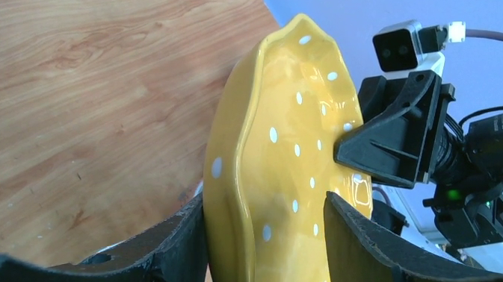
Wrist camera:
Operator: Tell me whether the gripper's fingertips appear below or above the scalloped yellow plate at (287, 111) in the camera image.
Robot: Below
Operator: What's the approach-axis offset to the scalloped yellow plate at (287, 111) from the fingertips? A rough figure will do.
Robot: Approximately 5 cm
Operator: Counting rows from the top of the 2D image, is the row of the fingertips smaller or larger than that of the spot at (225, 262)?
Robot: Smaller
